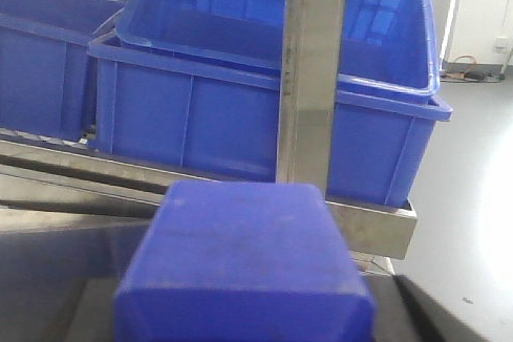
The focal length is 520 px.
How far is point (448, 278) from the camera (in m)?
1.839
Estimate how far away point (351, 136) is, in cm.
69.6
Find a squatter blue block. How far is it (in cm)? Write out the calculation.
Position in the image: (243, 298)
Endpoints: (115, 310), (373, 310)
Size in pixels = 373 - 115 = 258 px
Physical size ≈ 3.9 cm
Distance = focal length * physical size / size in pixels = 520 * 3.9 / 258 = 7.9 cm
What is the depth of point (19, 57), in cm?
73.6
